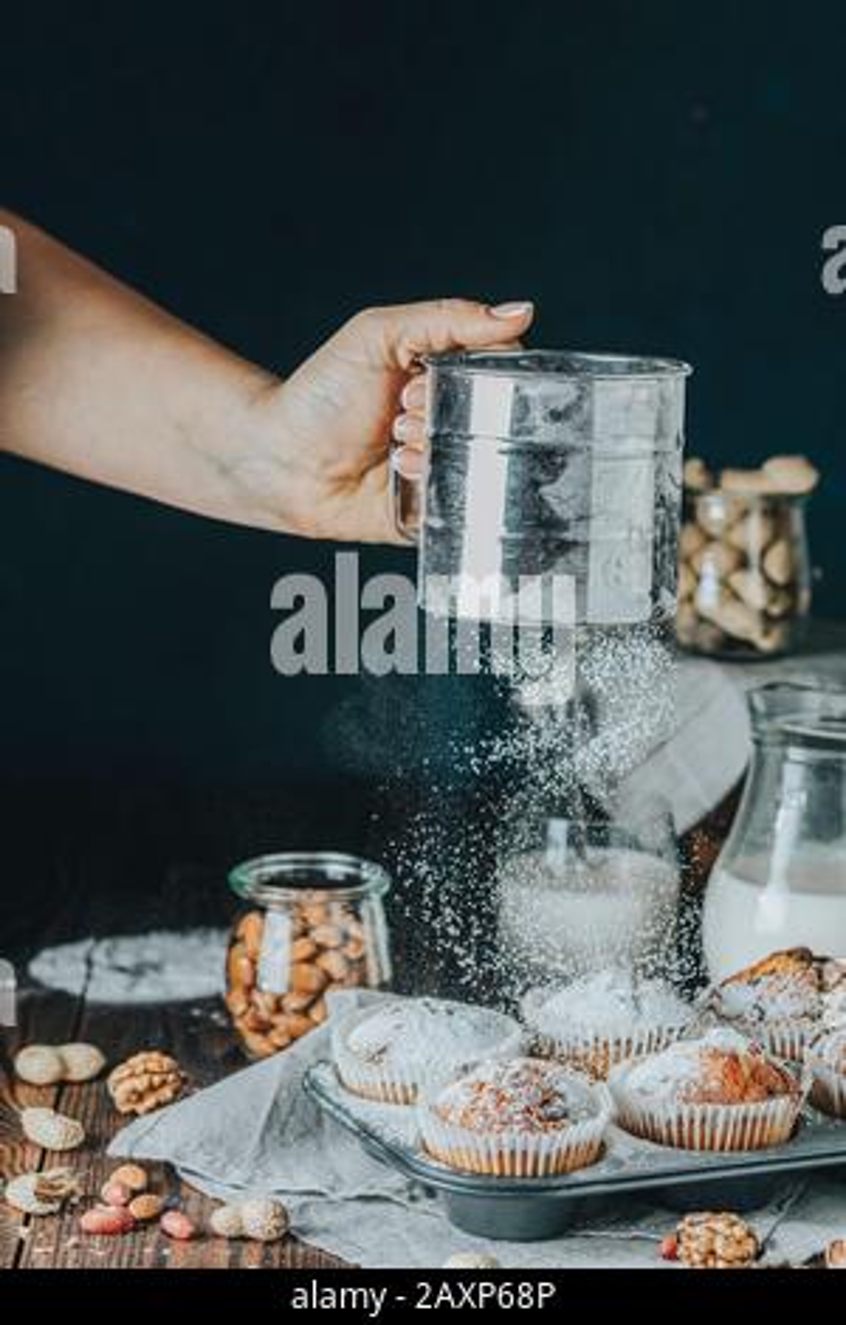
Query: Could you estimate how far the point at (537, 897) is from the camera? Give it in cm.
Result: 163 cm
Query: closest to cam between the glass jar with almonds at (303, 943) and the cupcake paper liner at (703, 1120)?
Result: The cupcake paper liner
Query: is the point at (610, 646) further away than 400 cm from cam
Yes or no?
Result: No
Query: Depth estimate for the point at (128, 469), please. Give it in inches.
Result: 72 in
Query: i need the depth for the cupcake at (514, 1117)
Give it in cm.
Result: 143 cm
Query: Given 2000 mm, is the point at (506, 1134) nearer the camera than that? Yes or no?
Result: Yes
